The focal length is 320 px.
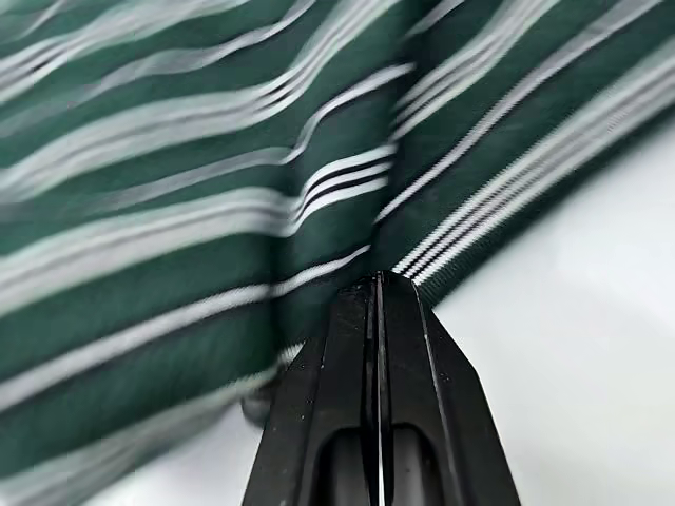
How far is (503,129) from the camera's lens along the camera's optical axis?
0.328 feet

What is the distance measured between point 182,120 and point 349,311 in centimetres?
9.9

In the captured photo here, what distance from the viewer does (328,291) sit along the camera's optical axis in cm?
9.0

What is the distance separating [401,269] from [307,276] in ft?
0.09

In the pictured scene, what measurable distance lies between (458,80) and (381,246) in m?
0.06

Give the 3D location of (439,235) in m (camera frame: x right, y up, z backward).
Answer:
(0.028, 0.010, -0.098)

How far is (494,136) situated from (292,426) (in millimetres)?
99

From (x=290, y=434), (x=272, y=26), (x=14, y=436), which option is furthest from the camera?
(x=272, y=26)

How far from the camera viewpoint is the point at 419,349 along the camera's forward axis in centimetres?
6.4

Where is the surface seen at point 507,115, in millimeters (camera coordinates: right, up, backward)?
(50, 48, -101)

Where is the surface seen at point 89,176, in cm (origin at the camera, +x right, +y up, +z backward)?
(-8.9, 3.2, -11.0)

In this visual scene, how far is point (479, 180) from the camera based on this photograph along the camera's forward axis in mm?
99

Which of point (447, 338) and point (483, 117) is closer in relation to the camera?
point (447, 338)

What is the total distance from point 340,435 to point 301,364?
0.048 ft

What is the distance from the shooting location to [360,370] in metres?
0.06

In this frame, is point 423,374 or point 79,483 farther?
point 79,483

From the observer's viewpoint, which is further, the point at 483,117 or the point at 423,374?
the point at 483,117

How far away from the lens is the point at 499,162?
0.10m

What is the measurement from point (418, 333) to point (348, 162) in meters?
0.06

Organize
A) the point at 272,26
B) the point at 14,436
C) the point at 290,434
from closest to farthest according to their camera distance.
the point at 290,434 < the point at 14,436 < the point at 272,26

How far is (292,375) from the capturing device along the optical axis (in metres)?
0.06

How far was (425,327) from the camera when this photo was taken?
0.07m

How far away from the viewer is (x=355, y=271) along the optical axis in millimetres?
92
